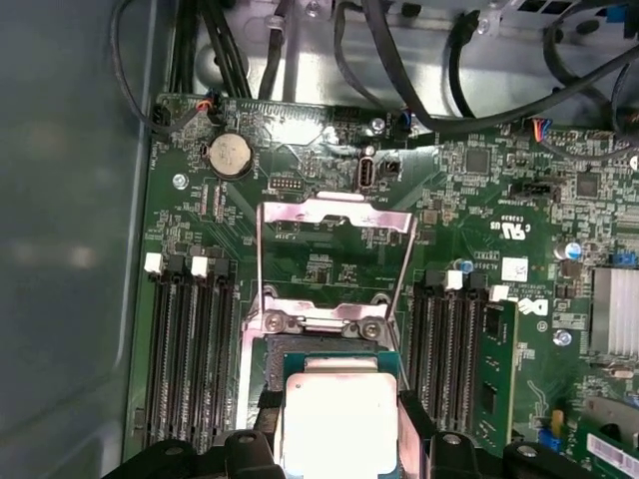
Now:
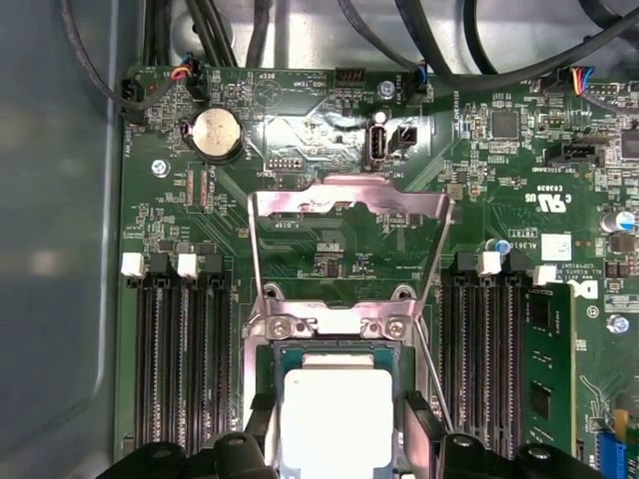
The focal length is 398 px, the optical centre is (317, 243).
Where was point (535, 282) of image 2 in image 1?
[491, 299]
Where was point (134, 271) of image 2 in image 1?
[154, 269]
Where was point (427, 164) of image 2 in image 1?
[409, 191]
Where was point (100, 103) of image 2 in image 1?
[133, 124]
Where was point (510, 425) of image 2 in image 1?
[465, 418]
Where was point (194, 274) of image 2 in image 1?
[204, 274]
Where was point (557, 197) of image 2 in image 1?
[518, 226]
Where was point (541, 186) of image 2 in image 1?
[505, 216]
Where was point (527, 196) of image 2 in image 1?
[492, 224]
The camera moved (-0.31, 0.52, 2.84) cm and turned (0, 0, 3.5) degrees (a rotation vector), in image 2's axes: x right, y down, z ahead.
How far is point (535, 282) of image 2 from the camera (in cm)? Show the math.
Same point in image 1: (491, 299)
Lens distortion: small
Without the rotation = (491, 299) rotated by (0, 0, -3.5) degrees = (494, 288)
Parallax in x = 494 - 535 = -41 px
Pixels from centre = 494 - 317 = 177 px
Depth = (focal length * move right - pixels from centre * move ahead) / parallax = (398 * (-0.31) - 177 * 2.84) / (-41) = (-123.38 - 502.68) / (-41) = -626.06 / (-41) = 15.3 cm
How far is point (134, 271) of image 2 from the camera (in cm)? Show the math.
Same point in image 1: (154, 269)
Lens distortion: small
Without the rotation = (154, 269) rotated by (0, 0, -3.5) degrees = (156, 279)
Parallax in x = 156 - 134 = 22 px
Pixels from centre = 156 - 317 = -161 px
Depth = (focal length * move right - pixels from centre * move ahead) / parallax = (398 * (-0.31) - (-161) * 2.84) / 22 = (-123.38 - (-457.24)) / 22 = 333.86 / 22 = 15.2 cm
